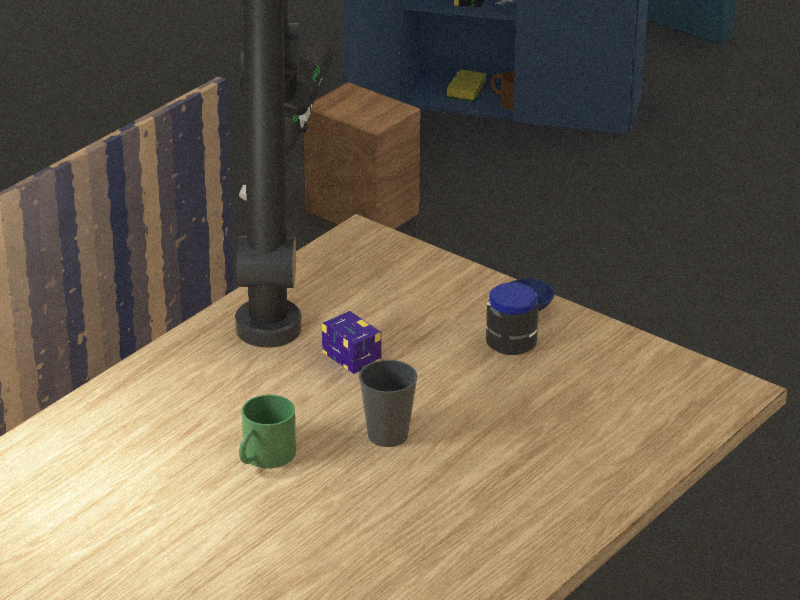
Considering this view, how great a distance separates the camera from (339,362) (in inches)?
149.23

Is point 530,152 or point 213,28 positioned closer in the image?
point 530,152

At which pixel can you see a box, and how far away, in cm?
(351, 341), 374.4 cm

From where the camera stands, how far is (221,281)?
448.8cm

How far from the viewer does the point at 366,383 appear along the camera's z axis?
11.803 ft

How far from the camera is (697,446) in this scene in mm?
3607

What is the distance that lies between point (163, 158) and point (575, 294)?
4.161 feet

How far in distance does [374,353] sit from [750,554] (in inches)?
39.64

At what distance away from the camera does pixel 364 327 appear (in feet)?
12.40

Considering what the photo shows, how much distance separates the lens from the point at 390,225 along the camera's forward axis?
5.37m

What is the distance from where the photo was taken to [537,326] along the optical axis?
3.82 m

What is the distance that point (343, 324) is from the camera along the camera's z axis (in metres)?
3.79

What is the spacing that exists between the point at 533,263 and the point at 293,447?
179.3 centimetres

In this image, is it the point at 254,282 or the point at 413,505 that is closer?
the point at 413,505

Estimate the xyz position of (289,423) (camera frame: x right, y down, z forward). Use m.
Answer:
(-0.167, 0.187, 3.529)

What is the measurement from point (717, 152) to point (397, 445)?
91.45 inches

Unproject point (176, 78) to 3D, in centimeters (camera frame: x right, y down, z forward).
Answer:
(-57.8, -57.3, 602.9)

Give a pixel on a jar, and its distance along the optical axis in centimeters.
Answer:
(512,319), 377.4 centimeters

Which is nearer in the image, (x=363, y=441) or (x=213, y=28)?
(x=363, y=441)
